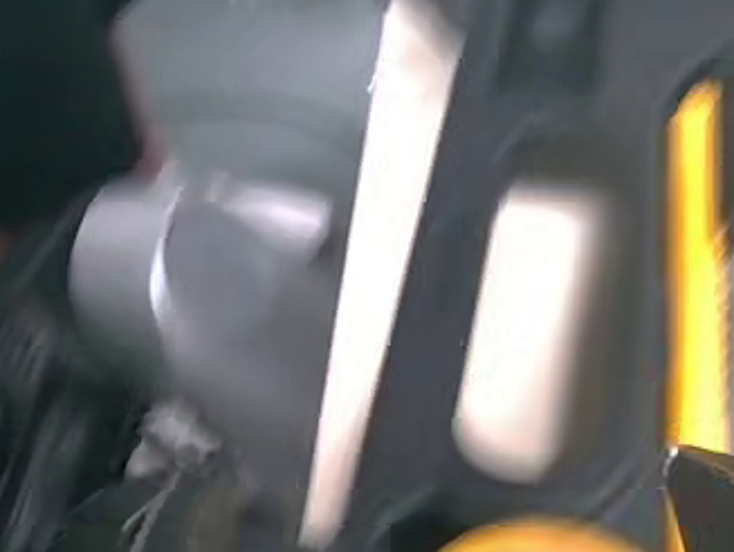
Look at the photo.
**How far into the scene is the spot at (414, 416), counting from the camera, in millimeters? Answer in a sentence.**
The image puts the spot at (414, 416) at a depth of 161 mm.

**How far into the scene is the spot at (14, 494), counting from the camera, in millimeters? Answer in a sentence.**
The image puts the spot at (14, 494) at a depth of 257 mm.

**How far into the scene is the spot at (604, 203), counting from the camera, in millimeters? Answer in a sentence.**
The image puts the spot at (604, 203) at a depth of 202 mm.

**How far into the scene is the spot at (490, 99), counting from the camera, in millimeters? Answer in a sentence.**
The image puts the spot at (490, 99) at a depth of 206 mm.

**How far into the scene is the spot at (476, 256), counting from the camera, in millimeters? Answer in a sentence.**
The image puts the spot at (476, 256) at a depth of 181 mm.

